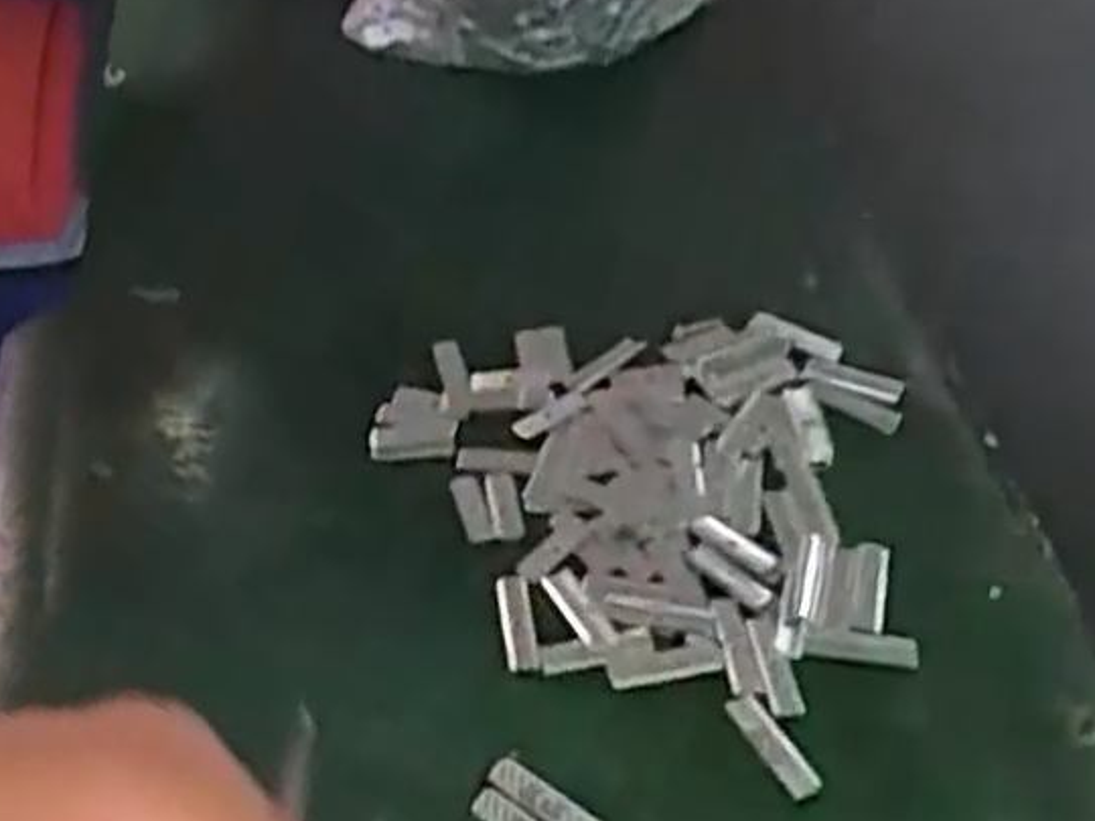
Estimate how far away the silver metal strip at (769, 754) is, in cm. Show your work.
Endpoints: (733, 697), (813, 798)
True size ~ 3.2 cm
Apparent size = sqrt((813 - 733)**2 + (798 - 697)**2) = 129 px
Focal length ~ 1400 px
Distance = focal length * true size / apparent size = 1400 * 3.2 / 129 = 34.7 cm
